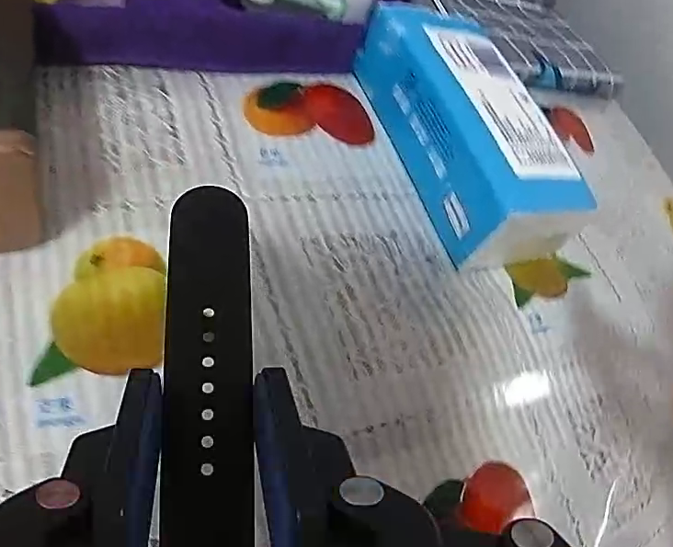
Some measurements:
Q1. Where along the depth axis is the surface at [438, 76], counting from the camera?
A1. 292 mm

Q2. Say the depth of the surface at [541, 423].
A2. 273 mm

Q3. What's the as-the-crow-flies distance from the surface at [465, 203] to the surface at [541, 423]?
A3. 119 mm

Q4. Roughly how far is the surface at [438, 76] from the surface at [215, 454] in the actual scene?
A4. 243 mm

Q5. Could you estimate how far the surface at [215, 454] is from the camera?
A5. 113 mm

